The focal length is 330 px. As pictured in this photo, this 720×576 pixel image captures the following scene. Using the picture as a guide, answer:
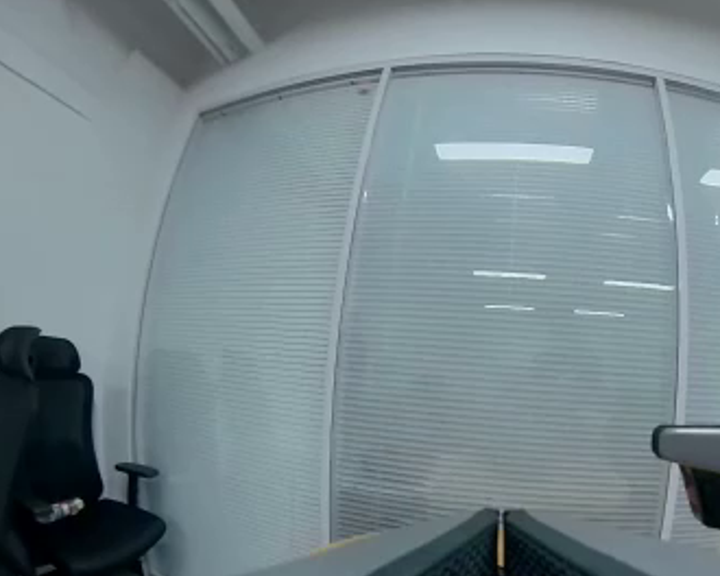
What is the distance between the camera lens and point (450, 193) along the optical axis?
3.560 feet

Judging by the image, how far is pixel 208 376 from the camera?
1.32 meters

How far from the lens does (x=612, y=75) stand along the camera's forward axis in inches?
38.34

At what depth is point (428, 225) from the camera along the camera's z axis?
1084 millimetres

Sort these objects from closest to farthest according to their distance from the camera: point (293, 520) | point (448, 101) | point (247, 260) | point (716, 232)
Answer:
point (716, 232), point (293, 520), point (448, 101), point (247, 260)

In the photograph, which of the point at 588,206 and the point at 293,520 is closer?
the point at 588,206

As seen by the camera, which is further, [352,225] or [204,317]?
[204,317]

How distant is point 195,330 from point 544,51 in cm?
179.3

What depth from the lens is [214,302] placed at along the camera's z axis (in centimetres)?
139.2

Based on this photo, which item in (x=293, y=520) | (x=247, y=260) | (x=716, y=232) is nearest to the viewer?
(x=716, y=232)

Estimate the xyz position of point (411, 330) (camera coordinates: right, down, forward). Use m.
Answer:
(0.152, 0.129, 1.012)

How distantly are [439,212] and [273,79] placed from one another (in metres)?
1.17

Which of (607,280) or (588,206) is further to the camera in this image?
(588,206)

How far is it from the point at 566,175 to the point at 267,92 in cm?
142.0

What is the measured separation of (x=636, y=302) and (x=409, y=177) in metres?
0.86

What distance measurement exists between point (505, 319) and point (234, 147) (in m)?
1.45

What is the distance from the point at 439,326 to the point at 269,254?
2.344 ft

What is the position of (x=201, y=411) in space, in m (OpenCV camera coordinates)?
(-0.653, 0.455, 1.304)

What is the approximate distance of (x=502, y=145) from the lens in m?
1.06

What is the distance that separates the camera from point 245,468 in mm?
1159

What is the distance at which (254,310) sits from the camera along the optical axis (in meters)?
1.29

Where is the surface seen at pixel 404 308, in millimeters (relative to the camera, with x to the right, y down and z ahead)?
(136, 63, 1040)

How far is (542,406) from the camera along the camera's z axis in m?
0.79
